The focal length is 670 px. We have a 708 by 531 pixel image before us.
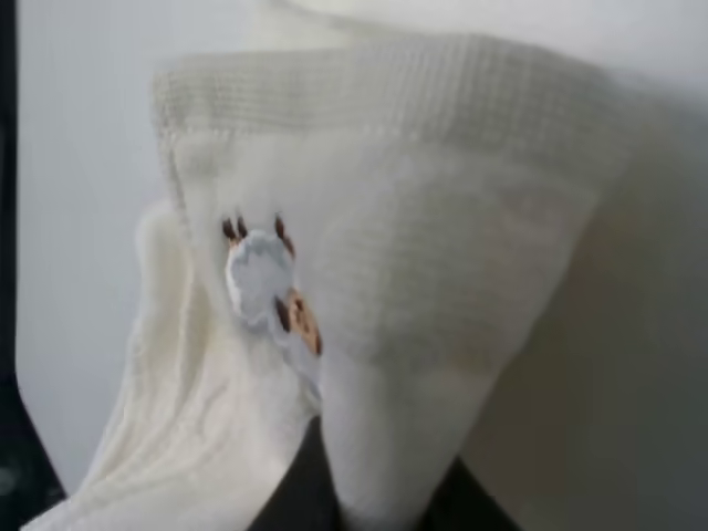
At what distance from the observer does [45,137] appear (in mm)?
376

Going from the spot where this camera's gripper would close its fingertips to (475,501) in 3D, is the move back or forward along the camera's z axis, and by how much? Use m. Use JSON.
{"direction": "back", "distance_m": 0.043}

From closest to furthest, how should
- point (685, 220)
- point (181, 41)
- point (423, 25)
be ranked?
point (685, 220)
point (423, 25)
point (181, 41)

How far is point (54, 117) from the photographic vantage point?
1.180 ft

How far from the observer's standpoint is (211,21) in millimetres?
219

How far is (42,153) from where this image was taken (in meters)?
0.385

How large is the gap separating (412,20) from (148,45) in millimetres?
141

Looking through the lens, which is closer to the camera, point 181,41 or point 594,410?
point 594,410

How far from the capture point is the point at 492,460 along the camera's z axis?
14.8 cm

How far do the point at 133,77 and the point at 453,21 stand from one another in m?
0.172

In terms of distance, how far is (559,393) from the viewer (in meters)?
0.134

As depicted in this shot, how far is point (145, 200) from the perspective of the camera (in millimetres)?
281

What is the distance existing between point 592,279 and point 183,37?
0.565 feet

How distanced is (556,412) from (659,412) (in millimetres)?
21

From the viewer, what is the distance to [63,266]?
379 millimetres

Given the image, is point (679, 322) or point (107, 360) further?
point (107, 360)

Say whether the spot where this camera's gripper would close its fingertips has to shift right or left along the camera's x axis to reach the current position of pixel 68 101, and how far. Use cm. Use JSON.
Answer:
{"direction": "left", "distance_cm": 14.7}

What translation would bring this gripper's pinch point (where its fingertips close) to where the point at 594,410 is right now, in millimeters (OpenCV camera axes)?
(42, -3, 8)

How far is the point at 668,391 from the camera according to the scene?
0.117 metres

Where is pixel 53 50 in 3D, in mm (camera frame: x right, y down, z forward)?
(-155, -111, 348)

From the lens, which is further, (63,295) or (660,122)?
(63,295)

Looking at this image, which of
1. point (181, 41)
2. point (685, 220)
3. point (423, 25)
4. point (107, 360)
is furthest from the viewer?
point (107, 360)

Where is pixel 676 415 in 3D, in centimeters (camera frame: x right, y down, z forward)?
(5.5, 2.5, 11.6)

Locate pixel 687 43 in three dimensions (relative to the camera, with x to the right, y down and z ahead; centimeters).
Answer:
(5.2, -3.6, 10.8)

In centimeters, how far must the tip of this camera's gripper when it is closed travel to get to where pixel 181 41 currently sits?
17.1

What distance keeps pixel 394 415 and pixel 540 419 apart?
0.062 metres

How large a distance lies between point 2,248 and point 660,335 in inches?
17.82
